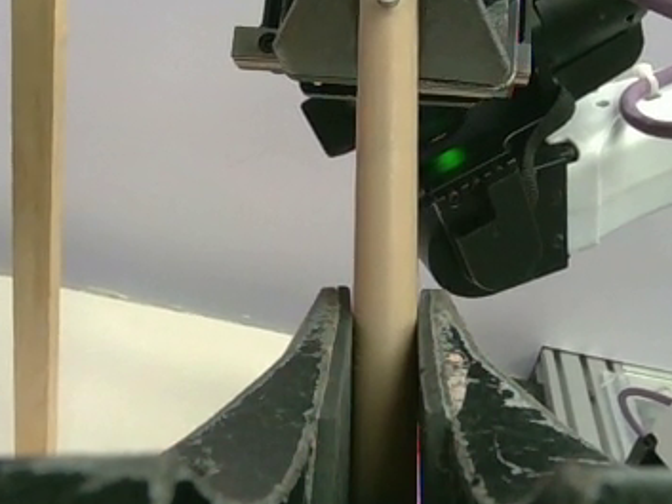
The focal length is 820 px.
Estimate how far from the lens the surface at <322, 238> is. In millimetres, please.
approx. 848 millimetres
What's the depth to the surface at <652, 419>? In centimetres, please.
approx. 81.7 centimetres
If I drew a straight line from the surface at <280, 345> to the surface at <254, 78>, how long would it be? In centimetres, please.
approx. 26.0 centimetres
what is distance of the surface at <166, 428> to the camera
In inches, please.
approx. 27.7 inches
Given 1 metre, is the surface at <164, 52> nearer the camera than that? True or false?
true
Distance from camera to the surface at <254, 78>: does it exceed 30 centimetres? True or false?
true
